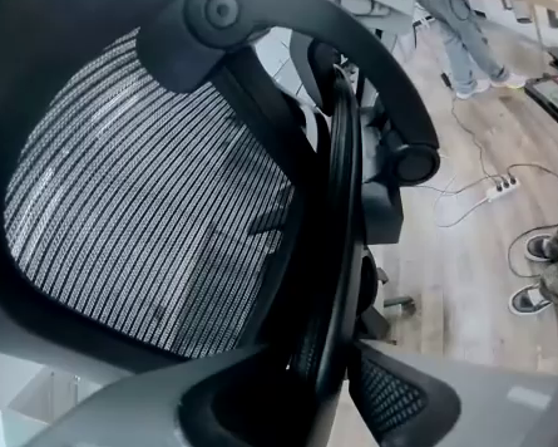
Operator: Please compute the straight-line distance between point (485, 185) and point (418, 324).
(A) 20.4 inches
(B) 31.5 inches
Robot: B
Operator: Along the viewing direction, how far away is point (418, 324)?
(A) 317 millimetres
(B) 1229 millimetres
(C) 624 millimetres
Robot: C
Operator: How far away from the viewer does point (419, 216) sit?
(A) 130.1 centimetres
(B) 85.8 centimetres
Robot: B
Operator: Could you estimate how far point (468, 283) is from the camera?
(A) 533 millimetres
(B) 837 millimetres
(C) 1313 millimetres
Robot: A
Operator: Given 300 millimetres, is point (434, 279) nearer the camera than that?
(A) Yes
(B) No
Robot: B
